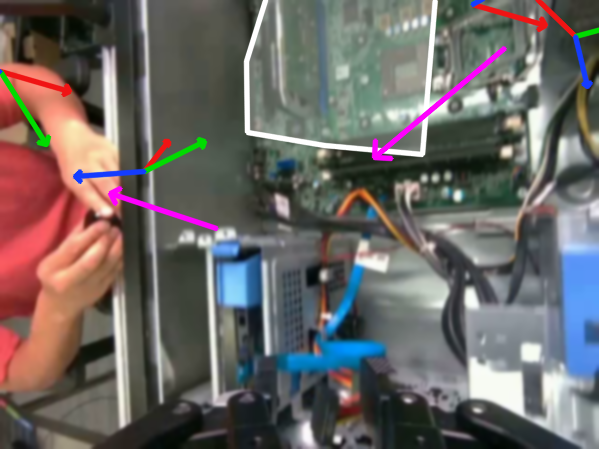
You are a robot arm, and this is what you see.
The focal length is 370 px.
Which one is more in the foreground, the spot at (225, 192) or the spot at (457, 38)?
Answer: the spot at (457, 38)
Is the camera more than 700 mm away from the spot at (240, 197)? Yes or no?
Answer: no
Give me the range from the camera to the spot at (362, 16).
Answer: 339 mm
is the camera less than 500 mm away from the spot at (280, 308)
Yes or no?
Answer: yes
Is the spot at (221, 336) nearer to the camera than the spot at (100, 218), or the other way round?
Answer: the spot at (221, 336)
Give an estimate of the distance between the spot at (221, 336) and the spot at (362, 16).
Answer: 301 mm
